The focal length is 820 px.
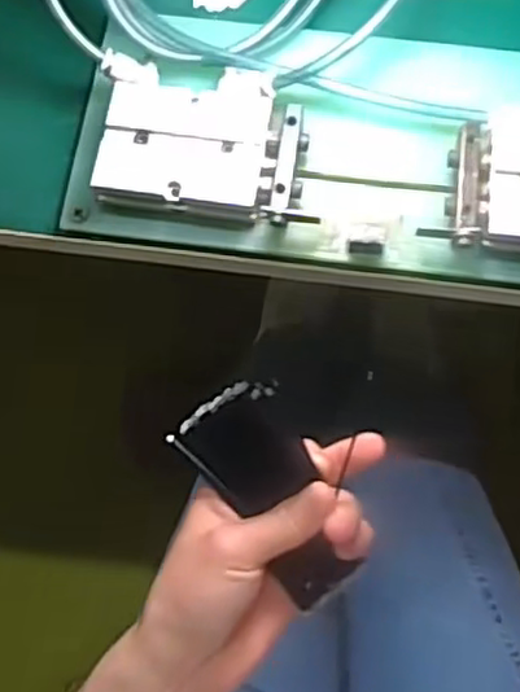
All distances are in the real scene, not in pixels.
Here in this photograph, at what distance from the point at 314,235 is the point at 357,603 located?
1.088 ft

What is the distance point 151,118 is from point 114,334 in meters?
0.66

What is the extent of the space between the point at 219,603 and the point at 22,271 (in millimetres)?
684

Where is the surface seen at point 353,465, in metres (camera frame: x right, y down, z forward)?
(0.040, 0.051, 0.352)

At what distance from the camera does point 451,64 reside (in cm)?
38.4

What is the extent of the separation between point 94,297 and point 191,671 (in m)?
0.69

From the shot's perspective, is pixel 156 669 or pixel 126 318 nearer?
pixel 156 669

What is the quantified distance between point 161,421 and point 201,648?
0.71 metres

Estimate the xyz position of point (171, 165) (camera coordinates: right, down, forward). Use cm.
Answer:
(-4.0, -8.2, 36.8)

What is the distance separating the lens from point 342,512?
347mm

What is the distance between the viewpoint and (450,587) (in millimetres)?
561

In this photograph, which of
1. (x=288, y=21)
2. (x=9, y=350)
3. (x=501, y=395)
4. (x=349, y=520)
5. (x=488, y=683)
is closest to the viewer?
(x=349, y=520)

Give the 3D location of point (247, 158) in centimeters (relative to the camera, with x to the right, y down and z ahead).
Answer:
(-0.6, -8.4, 36.5)

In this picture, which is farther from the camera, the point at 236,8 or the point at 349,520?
the point at 236,8

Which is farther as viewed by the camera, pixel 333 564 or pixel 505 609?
pixel 505 609

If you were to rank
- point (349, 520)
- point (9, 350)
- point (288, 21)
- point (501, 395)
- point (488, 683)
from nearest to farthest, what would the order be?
point (349, 520) → point (288, 21) → point (488, 683) → point (9, 350) → point (501, 395)

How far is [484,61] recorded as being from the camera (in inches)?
15.04

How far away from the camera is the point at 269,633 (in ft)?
1.20

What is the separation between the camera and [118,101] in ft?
1.24

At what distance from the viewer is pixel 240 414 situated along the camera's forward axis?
1015mm

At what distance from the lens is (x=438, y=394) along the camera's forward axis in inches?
42.92

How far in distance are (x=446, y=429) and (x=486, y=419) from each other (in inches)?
2.14

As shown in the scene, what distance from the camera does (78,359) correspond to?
99.9 cm
